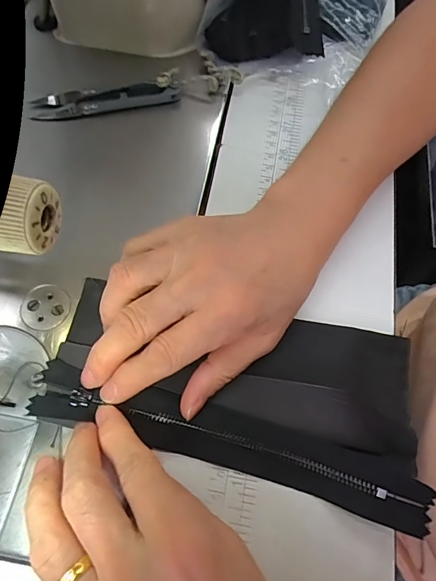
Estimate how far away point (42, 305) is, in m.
0.23
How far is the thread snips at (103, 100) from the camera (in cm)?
28.9
